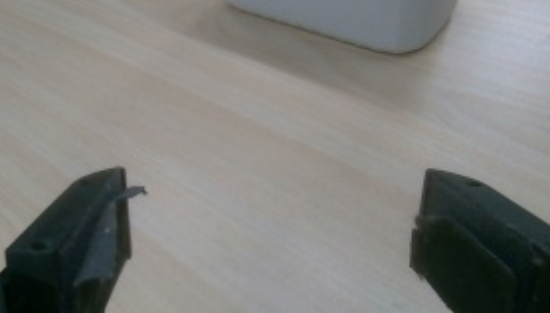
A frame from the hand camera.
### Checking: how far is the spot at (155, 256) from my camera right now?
7.2 inches

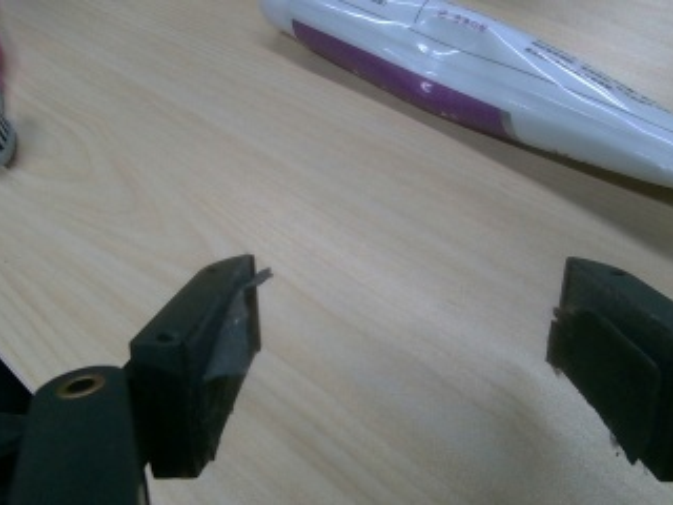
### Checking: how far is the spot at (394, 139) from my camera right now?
6.9 inches

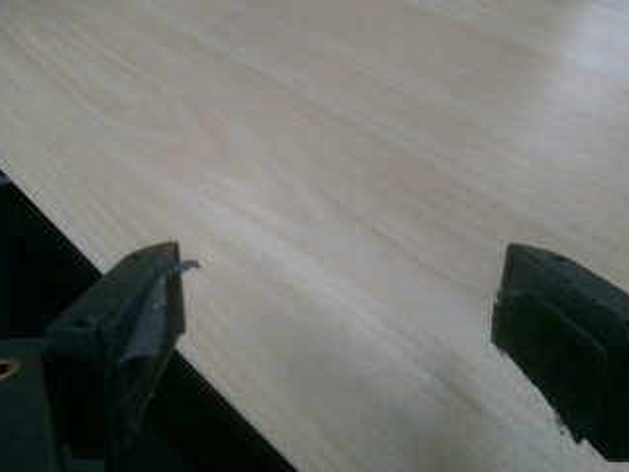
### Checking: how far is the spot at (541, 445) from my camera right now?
4.6 inches

